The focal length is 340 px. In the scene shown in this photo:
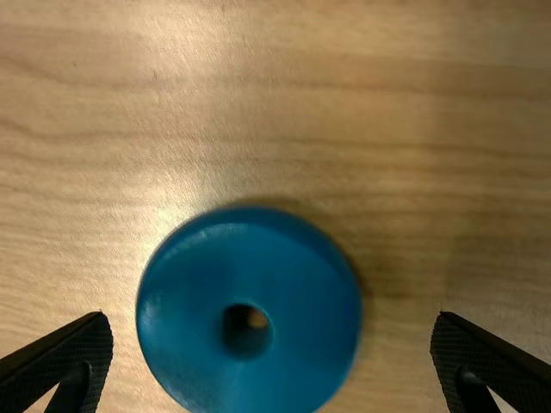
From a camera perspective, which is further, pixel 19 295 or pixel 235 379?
pixel 19 295

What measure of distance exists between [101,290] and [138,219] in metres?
0.03

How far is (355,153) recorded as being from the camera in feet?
0.33

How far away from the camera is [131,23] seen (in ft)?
0.33

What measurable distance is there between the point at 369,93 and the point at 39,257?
0.12 meters

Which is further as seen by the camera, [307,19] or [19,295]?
[19,295]

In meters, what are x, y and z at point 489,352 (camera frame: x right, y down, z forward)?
(0.046, 0.030, 0.069)

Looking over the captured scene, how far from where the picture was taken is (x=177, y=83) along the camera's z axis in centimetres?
10.2

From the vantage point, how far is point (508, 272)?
99mm

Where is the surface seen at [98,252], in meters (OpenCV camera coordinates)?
(-0.059, 0.015, 0.114)

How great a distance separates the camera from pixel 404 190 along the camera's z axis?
0.10 meters

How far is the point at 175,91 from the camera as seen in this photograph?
4.04 inches

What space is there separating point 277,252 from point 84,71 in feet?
0.28

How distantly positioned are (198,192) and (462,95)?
83mm

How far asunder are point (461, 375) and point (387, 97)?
0.08 meters

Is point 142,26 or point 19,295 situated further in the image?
point 19,295

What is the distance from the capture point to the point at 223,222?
3.49 inches

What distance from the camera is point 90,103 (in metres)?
0.11

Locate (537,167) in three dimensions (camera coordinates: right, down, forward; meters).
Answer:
(0.076, -0.012, 0.094)

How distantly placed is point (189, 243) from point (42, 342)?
39 mm

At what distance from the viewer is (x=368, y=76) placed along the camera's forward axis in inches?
3.76
